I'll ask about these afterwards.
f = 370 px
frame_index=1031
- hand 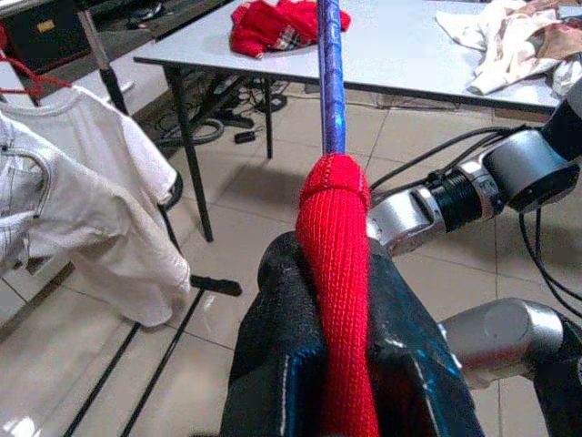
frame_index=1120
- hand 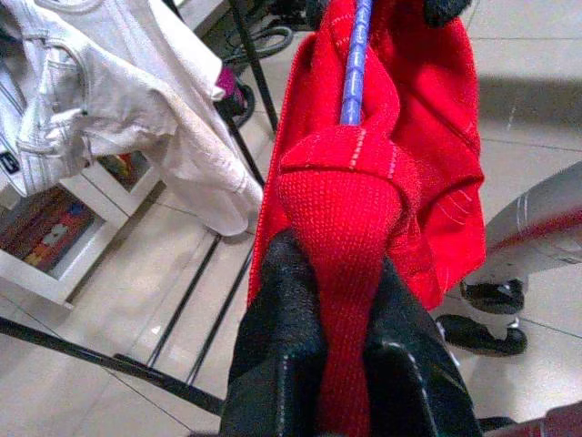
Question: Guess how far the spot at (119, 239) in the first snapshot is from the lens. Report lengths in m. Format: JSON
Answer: {"estimate_m": 0.645}

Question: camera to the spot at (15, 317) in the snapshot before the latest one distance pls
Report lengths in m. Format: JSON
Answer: {"estimate_m": 1.096}

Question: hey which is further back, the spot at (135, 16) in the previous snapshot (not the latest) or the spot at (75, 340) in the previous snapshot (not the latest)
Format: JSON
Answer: {"estimate": "spot at (135, 16) in the previous snapshot (not the latest)"}

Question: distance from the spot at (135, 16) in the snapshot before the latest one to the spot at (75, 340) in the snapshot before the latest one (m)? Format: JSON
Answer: {"estimate_m": 1.123}

